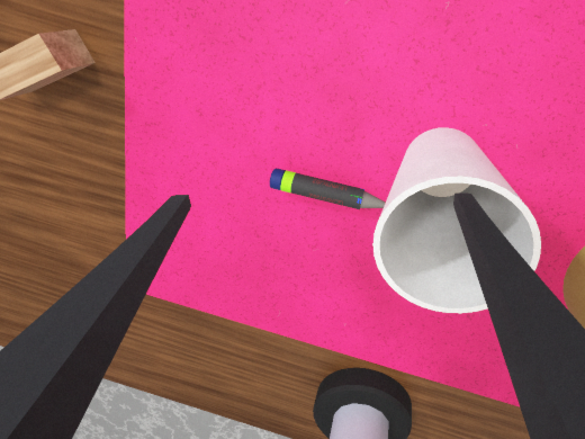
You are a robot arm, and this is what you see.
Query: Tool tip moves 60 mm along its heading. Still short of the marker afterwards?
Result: Yes
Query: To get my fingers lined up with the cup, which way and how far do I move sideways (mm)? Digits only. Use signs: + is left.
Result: -59
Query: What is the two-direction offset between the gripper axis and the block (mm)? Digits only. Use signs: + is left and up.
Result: +187, +3
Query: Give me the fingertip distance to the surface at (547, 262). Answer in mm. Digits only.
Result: 228
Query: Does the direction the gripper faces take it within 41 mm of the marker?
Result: No
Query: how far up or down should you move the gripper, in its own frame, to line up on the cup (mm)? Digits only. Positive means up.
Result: -82
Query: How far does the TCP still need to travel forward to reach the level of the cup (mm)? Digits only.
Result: 91
